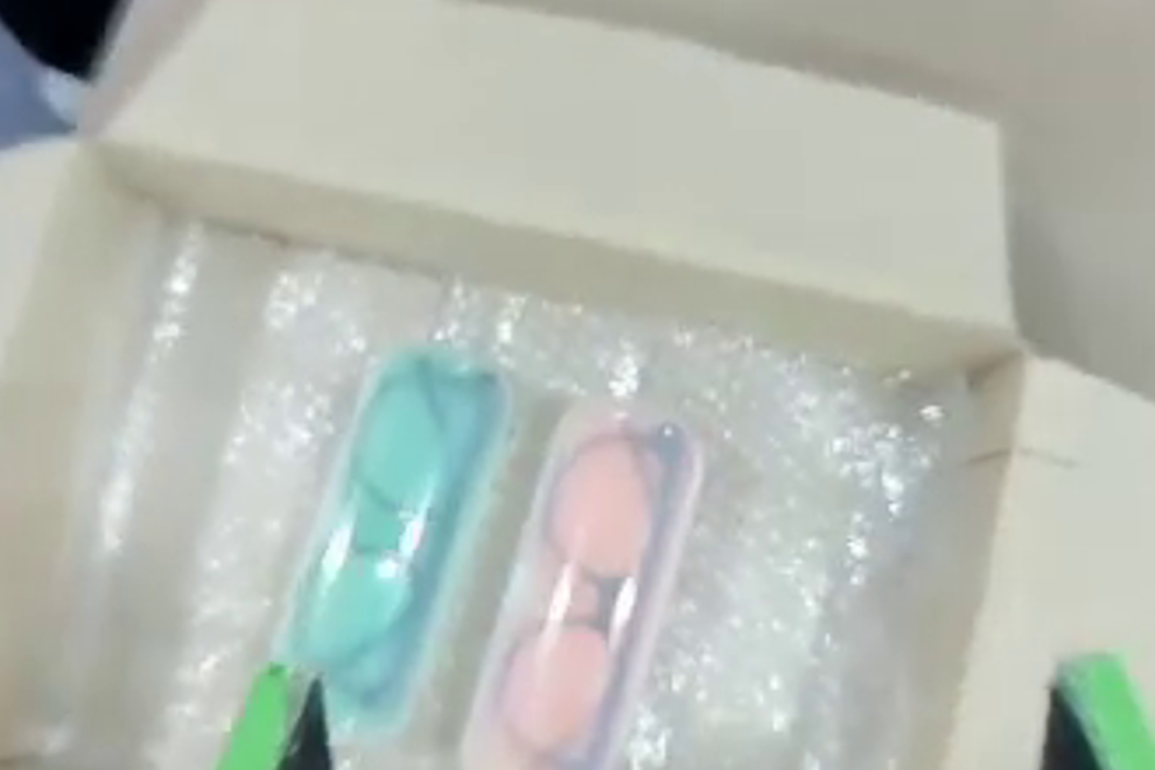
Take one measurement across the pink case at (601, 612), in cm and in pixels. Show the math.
True size ≈ 6.1 cm
Opposite edges: (510, 585), (654, 628)
Size in the image = √((654 − 510)² + (628 − 585)²) = 150 px
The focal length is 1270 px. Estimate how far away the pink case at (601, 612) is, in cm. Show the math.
Depth = focal length × true size ÷ size in the image = 1270 × 6.1 ÷ 150 = 51.6 cm
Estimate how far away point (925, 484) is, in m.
0.52
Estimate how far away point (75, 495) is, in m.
0.50
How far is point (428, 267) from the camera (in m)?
0.53
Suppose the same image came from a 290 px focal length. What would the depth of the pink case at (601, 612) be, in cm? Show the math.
Depth = focal length × true size ÷ size in the image = 290 × 6.1 ÷ 150 = 11.8 cm
